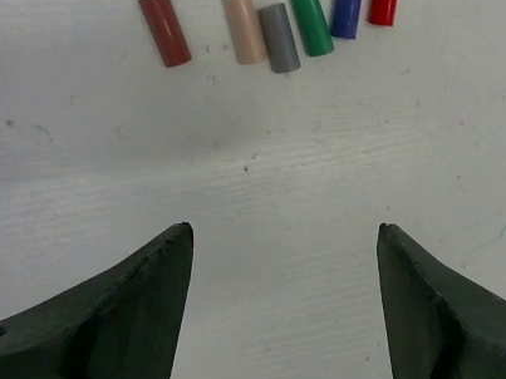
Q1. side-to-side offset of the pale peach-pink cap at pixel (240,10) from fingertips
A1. left: 2.5 cm

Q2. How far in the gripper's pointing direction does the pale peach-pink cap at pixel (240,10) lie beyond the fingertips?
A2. about 10.4 cm

